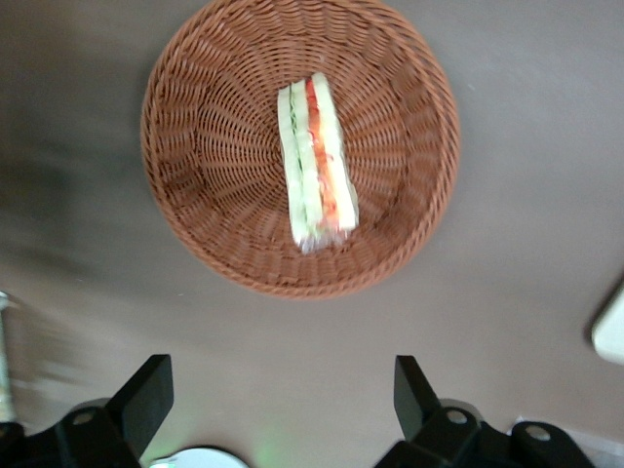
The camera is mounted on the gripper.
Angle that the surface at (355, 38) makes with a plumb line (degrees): 28
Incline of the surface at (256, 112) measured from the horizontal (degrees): 11
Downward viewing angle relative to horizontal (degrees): 65
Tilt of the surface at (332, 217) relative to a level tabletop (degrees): 28
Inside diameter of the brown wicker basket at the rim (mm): 273
